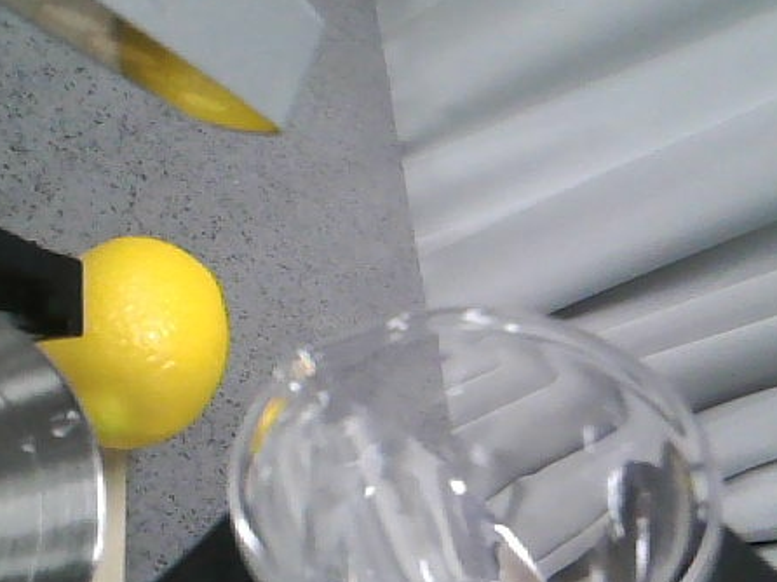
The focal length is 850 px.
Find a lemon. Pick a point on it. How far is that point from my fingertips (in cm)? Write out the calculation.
Where the fingertips would meet: at (477, 526), depth ≈ 11.7 cm
Lemon: at (143, 370), depth ≈ 27.4 cm
Ahead = object depth - fingertip depth = 27.4 - 11.7 = 15.7 cm
Right of the fingertips ≈ -10.6 cm
Down from the fingertips ≈ -0.8 cm
Distance = √(ahead² + right² + down²) = √(15.7² + (-10.6)² + (-0.8)²) = 19.0 cm
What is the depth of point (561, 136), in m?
0.71
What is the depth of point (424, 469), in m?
0.12
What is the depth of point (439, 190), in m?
0.72
